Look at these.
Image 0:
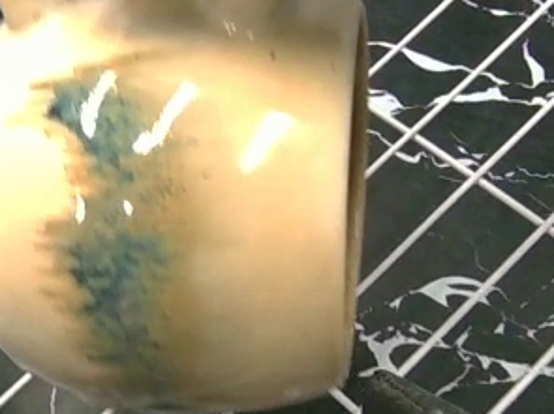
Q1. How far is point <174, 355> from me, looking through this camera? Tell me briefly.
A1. 13.0 centimetres from the camera.

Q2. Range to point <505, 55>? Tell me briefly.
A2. The depth is 33.4 centimetres.

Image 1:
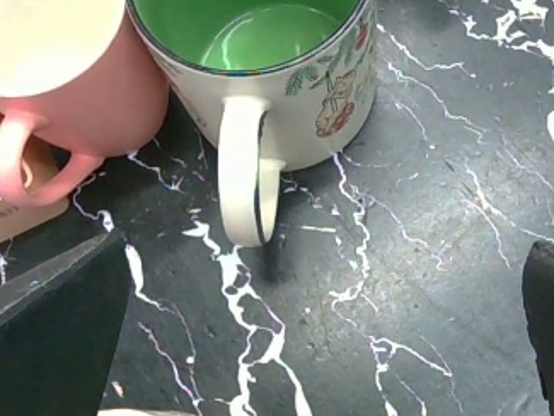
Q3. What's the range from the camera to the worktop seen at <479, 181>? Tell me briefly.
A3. The camera is 33.6 centimetres from the worktop seen at <479, 181>.

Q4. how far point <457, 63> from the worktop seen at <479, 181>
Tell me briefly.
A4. Somewhere around 6.9 centimetres.

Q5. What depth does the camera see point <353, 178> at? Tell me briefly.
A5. 34.6 centimetres.

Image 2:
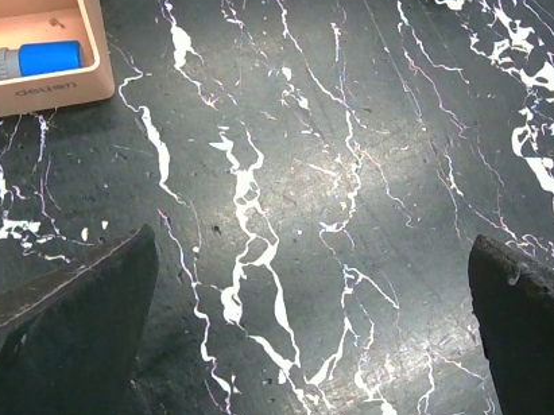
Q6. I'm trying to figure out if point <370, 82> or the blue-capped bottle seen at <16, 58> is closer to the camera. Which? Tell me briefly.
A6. Pretty sure it's the blue-capped bottle seen at <16, 58>.

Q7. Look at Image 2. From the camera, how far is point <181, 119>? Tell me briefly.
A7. Approximately 32.3 centimetres.

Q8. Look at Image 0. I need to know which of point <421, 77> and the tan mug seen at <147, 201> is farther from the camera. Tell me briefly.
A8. That's point <421, 77>.

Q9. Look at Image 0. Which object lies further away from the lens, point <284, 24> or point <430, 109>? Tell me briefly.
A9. I'd go with point <430, 109>.

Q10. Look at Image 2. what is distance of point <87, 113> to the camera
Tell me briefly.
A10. That's 31.9 centimetres.

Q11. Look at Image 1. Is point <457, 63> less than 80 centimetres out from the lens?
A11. Yes.

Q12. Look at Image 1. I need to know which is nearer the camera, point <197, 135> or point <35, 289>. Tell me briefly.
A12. That's point <35, 289>.

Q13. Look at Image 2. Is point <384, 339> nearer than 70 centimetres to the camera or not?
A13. Yes.

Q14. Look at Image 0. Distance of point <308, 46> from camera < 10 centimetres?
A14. No.

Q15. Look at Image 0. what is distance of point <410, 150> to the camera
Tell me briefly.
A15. Roughly 31.2 centimetres from the viewpoint.

